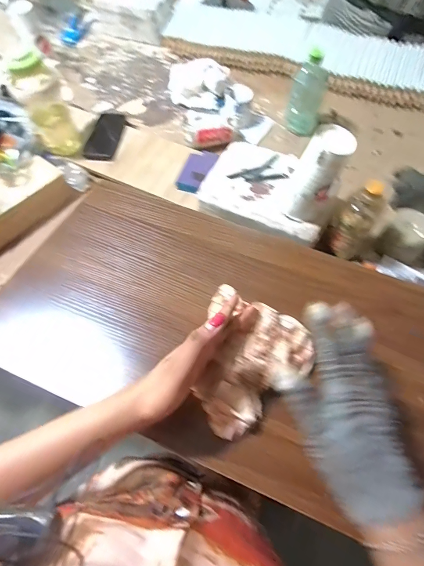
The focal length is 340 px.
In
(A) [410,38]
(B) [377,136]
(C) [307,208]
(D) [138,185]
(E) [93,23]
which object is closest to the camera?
(C) [307,208]

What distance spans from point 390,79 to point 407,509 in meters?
1.080

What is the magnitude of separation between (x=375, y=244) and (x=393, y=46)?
689 mm

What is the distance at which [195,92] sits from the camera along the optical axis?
0.980m

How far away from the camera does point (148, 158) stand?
0.880m

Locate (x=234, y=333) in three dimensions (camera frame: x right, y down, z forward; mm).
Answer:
(26, 60, 402)

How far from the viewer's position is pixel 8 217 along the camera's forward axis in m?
0.758

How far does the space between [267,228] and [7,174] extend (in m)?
0.609

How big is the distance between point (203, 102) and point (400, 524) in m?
1.021

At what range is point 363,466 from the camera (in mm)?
254

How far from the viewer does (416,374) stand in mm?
432

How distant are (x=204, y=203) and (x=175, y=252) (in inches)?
8.36

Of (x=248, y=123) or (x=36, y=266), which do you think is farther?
(x=248, y=123)

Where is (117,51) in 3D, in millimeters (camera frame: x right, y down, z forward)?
(-322, -786, 1162)

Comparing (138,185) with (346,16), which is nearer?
(138,185)

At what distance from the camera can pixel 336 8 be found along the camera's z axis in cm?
114.4

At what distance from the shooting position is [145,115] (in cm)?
101.6

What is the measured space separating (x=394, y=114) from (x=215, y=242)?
79.9 centimetres

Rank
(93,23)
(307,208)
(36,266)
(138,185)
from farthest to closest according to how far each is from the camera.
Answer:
1. (93,23)
2. (138,185)
3. (307,208)
4. (36,266)

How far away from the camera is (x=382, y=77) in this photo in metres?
0.956

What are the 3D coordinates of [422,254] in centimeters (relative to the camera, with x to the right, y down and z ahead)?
(46.6, -6.3, 75.5)

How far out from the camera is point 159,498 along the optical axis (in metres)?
0.297

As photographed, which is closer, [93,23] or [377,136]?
[377,136]
